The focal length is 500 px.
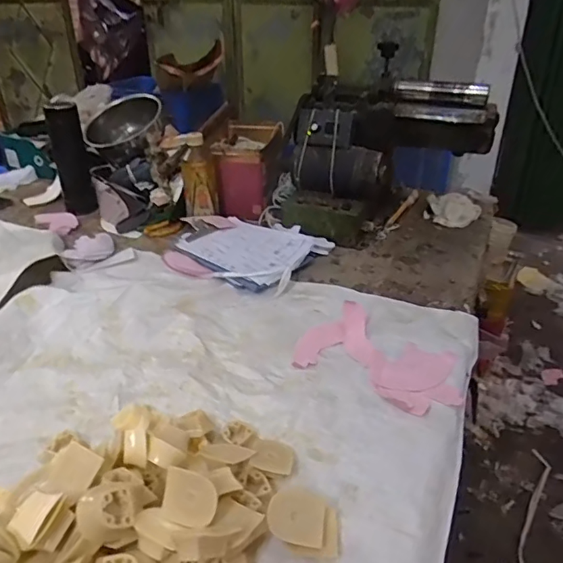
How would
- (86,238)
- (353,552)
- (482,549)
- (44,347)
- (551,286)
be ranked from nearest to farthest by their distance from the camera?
(353,552), (44,347), (86,238), (482,549), (551,286)

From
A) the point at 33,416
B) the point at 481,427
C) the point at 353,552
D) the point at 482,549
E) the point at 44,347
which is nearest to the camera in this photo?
the point at 353,552

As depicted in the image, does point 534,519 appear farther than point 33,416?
Yes

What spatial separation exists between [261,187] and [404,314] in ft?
1.372

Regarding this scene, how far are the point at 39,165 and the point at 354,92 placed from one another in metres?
0.812

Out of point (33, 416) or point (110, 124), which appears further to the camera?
point (110, 124)

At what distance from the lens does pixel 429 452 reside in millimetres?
540

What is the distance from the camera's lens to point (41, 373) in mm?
636

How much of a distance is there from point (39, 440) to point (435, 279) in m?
0.612

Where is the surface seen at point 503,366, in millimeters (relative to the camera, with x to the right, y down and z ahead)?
(723, 275, 1645)

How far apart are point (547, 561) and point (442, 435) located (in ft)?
2.699

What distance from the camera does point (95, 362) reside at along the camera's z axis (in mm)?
671

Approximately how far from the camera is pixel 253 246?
0.904 meters

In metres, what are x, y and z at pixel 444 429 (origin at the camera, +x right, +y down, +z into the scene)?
(0.183, 0.166, 0.564)

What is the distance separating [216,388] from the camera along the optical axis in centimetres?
61.1

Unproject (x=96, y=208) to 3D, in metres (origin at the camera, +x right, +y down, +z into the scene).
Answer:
(-0.403, -0.160, 1.098)

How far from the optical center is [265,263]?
2.769ft

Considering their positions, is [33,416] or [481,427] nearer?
[33,416]

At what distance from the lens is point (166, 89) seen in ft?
8.157

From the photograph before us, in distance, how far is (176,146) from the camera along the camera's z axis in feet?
3.648

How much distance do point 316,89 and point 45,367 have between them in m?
0.678

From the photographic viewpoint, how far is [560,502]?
125.4 cm

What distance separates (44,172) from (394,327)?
1007 mm
